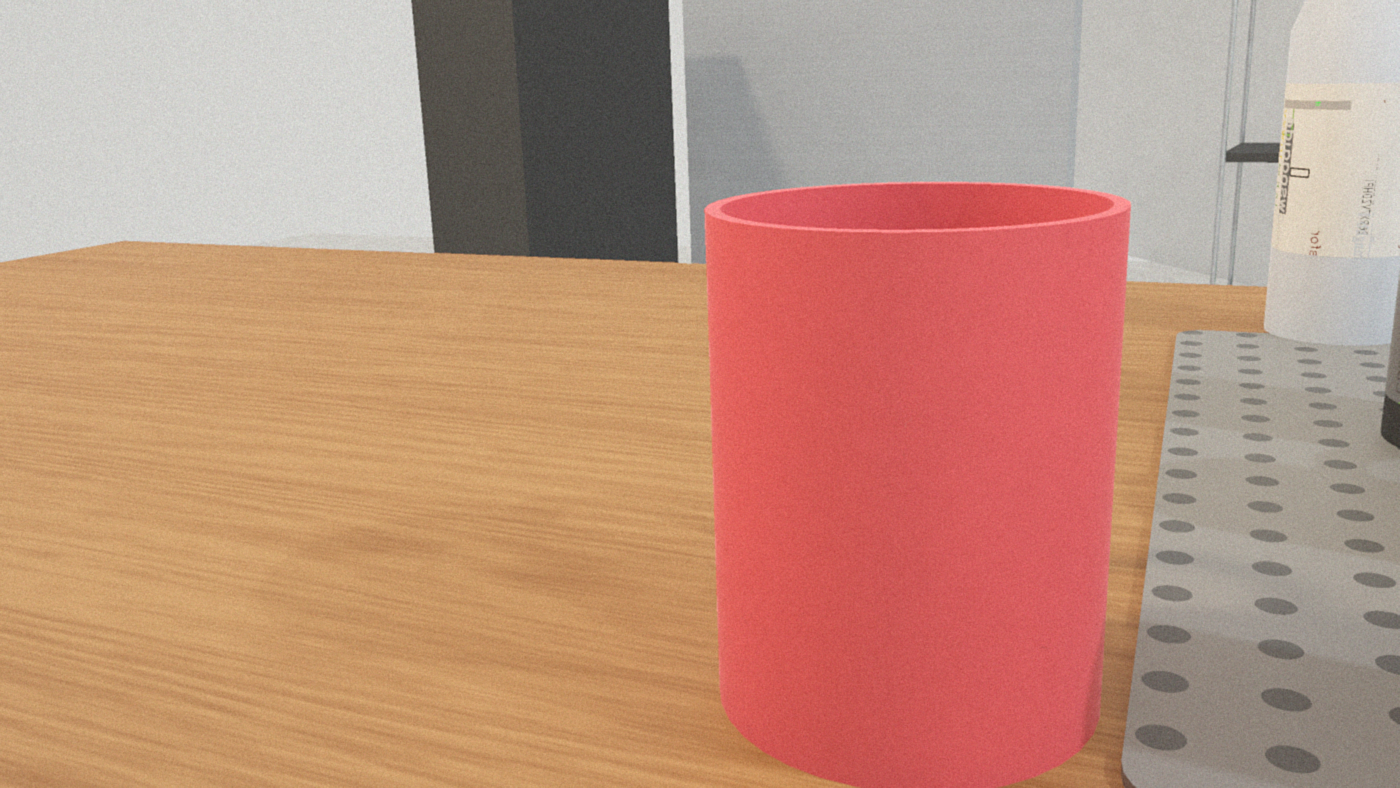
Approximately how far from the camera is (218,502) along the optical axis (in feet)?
1.33

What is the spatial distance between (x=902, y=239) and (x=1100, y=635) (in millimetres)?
98

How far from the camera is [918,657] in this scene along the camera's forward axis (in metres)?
0.23

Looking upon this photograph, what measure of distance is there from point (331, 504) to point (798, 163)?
172.2cm

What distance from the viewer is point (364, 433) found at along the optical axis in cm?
47.6

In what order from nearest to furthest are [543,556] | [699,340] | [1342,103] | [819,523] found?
[819,523] → [543,556] → [1342,103] → [699,340]

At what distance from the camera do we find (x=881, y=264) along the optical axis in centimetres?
20.7

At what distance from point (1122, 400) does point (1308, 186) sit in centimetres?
15.3

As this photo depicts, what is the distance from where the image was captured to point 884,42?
193.3 cm

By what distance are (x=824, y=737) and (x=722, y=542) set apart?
0.04m

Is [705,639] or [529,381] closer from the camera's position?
[705,639]

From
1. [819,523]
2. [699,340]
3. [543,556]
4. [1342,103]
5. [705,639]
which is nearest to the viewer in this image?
[819,523]

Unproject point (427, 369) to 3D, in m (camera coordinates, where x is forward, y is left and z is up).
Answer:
(0.574, 0.129, 0.012)

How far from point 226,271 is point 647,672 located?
0.70 m

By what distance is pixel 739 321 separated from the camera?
0.750 feet

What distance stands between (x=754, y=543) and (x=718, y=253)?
0.186ft

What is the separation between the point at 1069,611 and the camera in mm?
232

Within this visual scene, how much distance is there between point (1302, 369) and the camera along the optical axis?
20.16 inches

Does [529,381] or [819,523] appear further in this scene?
[529,381]

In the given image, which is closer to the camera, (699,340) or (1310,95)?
(1310,95)

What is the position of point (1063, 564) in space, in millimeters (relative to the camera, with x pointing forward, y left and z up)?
(228, -68, -32)

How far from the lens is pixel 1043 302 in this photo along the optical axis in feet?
0.69

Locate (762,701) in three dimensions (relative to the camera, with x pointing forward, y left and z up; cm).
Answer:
(24.5, -1.3, -6.2)
